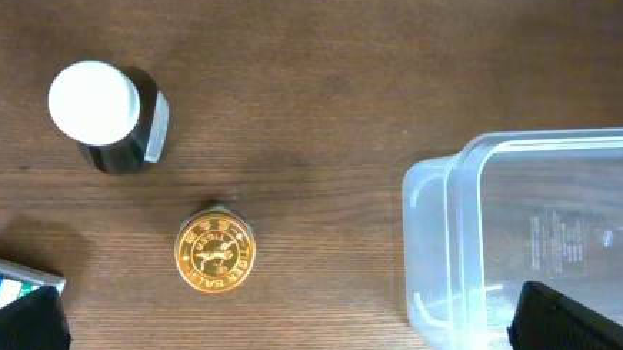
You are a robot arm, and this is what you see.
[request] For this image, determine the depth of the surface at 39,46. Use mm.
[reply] 262
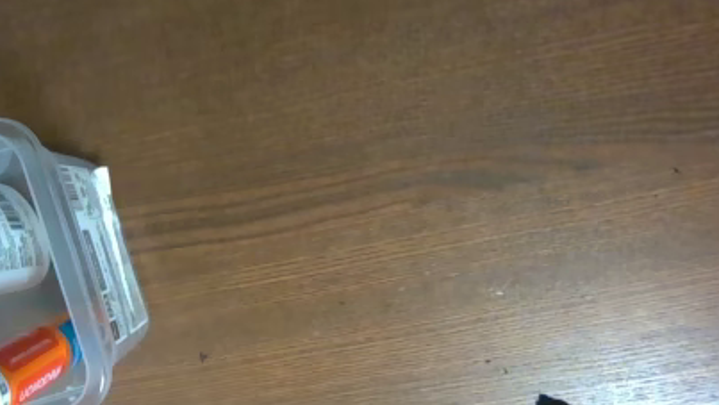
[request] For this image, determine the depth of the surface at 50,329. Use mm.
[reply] 263
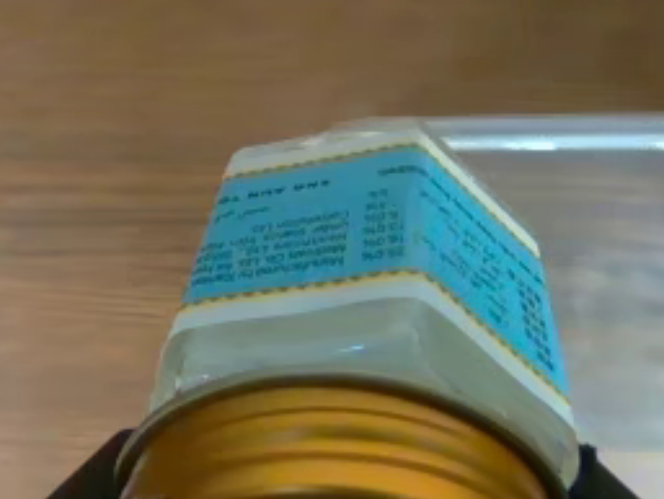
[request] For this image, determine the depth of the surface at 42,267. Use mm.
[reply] 276
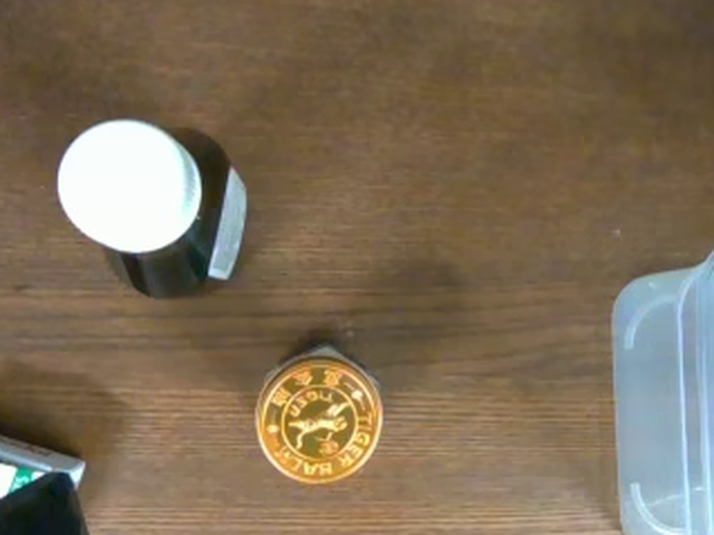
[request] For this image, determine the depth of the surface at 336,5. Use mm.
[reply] 294
